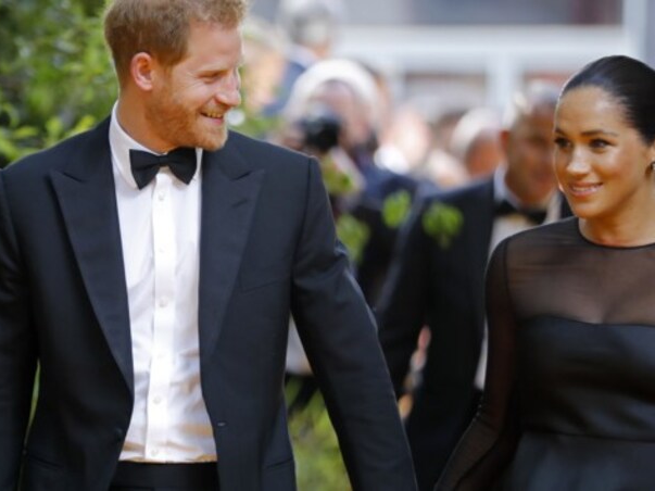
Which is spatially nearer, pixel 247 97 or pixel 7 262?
pixel 7 262

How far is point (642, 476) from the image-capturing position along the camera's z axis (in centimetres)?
1110

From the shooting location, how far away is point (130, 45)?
11.0 m

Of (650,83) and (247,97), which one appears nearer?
(650,83)

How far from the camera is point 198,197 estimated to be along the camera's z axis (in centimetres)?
1107

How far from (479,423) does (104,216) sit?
1371mm

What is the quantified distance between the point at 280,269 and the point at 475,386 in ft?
14.6

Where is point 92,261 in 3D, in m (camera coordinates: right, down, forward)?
(-0.56, 0.04, 10.87)

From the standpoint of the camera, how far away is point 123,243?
10.9 m

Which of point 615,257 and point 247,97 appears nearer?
point 615,257

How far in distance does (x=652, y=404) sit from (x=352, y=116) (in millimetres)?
11353

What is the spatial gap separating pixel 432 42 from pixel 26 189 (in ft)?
96.9

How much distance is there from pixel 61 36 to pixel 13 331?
434cm

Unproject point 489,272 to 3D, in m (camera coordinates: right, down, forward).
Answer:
(0.42, 0.07, 11.86)

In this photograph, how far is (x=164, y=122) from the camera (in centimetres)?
1100

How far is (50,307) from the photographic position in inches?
430

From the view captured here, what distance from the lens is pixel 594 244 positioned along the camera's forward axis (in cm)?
1156

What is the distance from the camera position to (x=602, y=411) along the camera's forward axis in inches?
440

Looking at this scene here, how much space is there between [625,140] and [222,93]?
1082 millimetres

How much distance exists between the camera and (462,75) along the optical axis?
40.1 metres

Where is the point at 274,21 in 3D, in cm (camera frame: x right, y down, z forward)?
(-47, -200, 4041)
